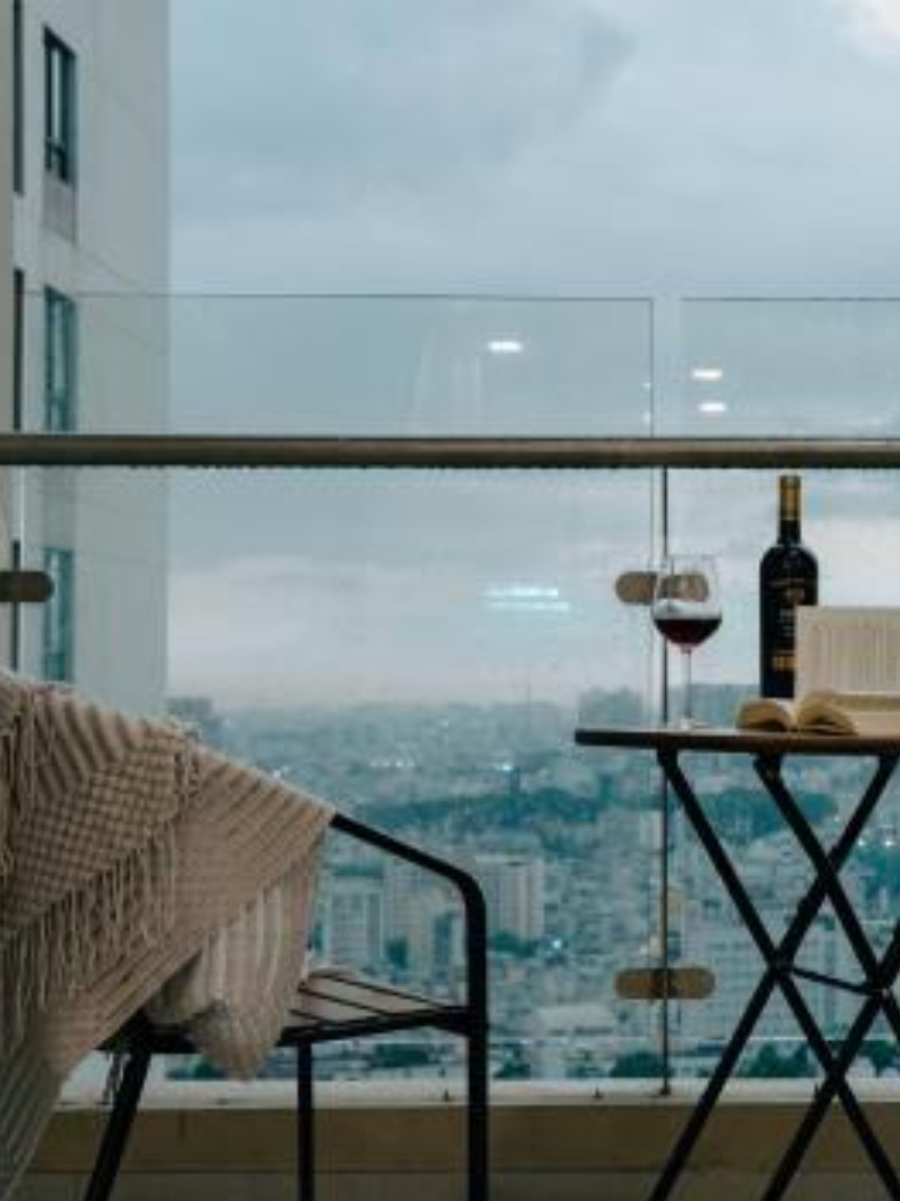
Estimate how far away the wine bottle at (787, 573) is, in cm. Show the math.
Edges: (789, 473), (787, 699)
Actual size ≈ 32.3 cm
Size in pixels = √((789 − 787)² + (699 − 473)²) = 226 px
Focal length ≈ 2230 px
Distance = focal length × actual size / size in pixels = 2230 × 32.3 / 226 = 318.7 cm
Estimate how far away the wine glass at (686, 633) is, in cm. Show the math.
Edges: (664, 565), (694, 722)
Actual size ≈ 24.0 cm
Size in pixels = √((694 − 664)² + (722 − 565)²) = 160 px
Distance = focal length × actual size / size in pixels = 2230 × 24.0 / 160 = 334.5 cm
